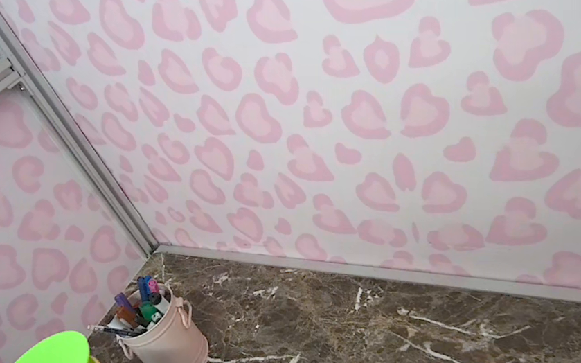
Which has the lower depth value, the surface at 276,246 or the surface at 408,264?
Comparing the surface at 276,246 and the surface at 408,264, the smaller distance from the camera belongs to the surface at 408,264.
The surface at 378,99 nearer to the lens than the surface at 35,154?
Yes
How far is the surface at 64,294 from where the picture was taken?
The depth at the surface at 64,294 is 0.857 metres.
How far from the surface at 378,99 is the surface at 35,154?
The distance of the surface at 35,154 from the surface at 378,99 is about 0.608 metres.
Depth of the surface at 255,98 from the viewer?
From the viewpoint of this photo, the surface at 255,98 is 0.645 metres away.
